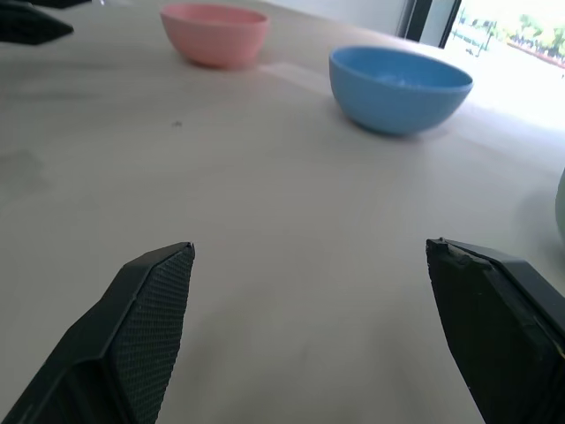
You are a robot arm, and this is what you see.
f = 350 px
how far away is point (398, 155) from the camera in this shot
Measure in cm.
29.1 centimeters.
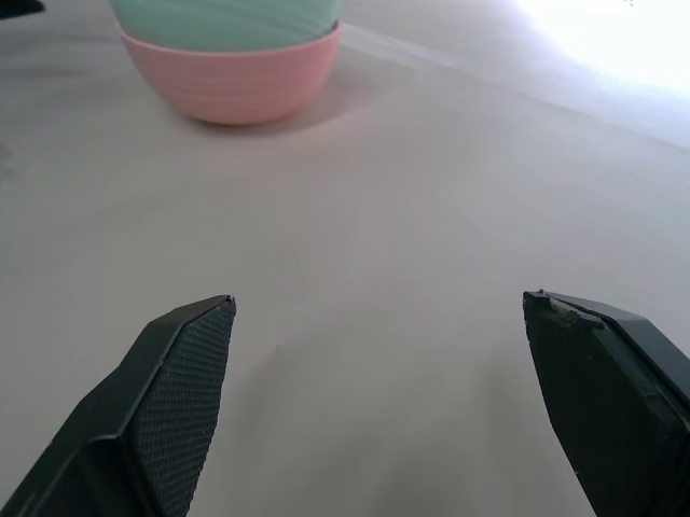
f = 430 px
how far away is point (630, 348) from the camera in this shot
Measure in cm.
6.9 centimeters.
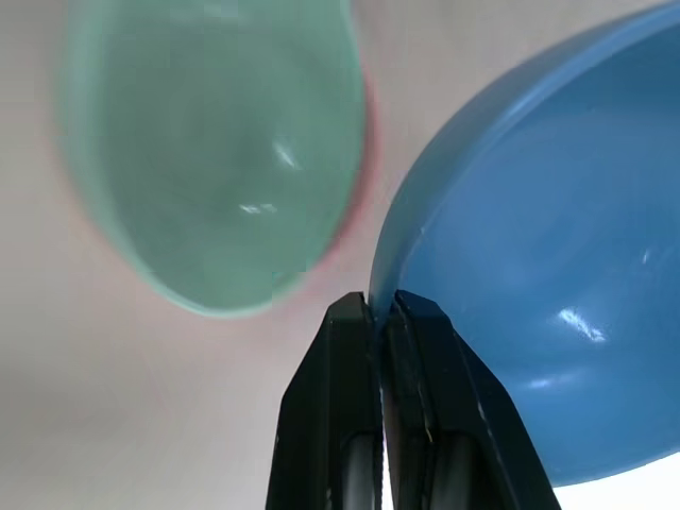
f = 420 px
how far away is point (650, 431) from the camera in this shot
Measure in cm.
13.3 centimeters.
